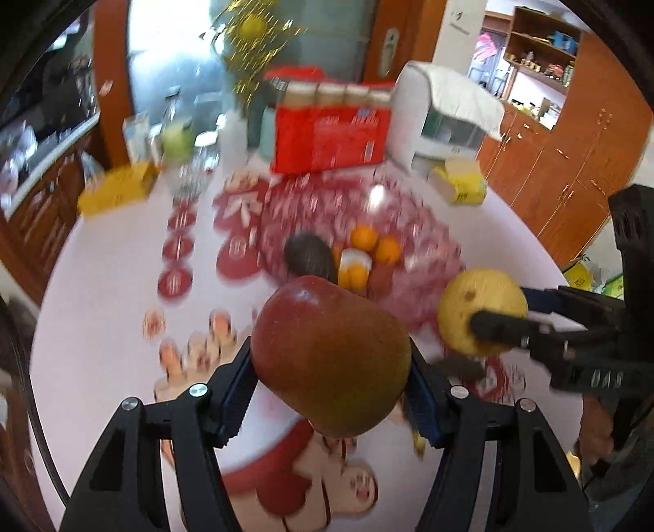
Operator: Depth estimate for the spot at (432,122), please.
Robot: Measured from the camera, the spot at (432,122) is 17.9 in away.
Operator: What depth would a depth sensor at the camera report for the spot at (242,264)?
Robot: The camera depth at the spot at (242,264) is 13.3 in.
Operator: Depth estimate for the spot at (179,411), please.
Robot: The spot at (179,411) appears at a camera distance of 2.4 in.
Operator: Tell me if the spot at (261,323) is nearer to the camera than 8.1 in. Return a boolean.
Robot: true
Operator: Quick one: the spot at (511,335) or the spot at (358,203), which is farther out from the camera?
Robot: For the spot at (358,203) versus the spot at (511,335), the deeper object is the spot at (358,203).
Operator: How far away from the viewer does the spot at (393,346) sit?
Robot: Seen from the camera, the spot at (393,346) lies at a depth of 3.3 in.
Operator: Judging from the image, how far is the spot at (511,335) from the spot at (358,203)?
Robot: The distance separating the spot at (511,335) and the spot at (358,203) is roughly 13.1 in.
